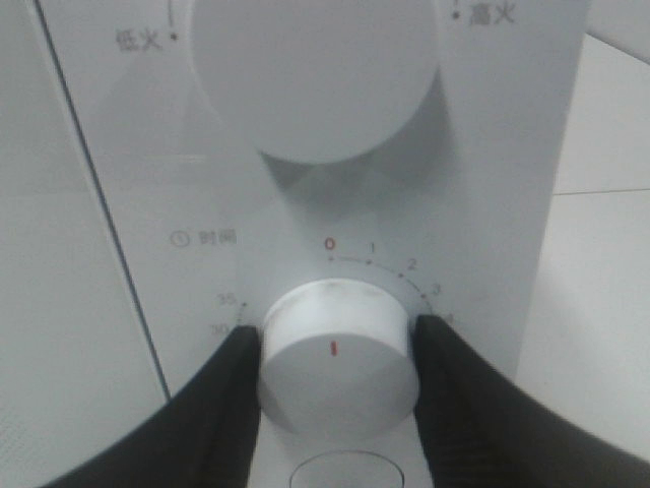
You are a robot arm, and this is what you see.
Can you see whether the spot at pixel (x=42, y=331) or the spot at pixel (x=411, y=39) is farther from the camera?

The spot at pixel (x=42, y=331).

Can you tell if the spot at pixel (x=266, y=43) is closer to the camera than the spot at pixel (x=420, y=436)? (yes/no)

Yes.

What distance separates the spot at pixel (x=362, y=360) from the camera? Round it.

Roughly 11 cm.

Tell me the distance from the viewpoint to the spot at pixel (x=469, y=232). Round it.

Roughly 11 cm.

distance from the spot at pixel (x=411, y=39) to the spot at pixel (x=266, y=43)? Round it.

Roughly 2 cm.

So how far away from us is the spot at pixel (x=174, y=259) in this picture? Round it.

Roughly 11 cm.

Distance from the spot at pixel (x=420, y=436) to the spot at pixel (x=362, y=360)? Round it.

Roughly 2 cm.

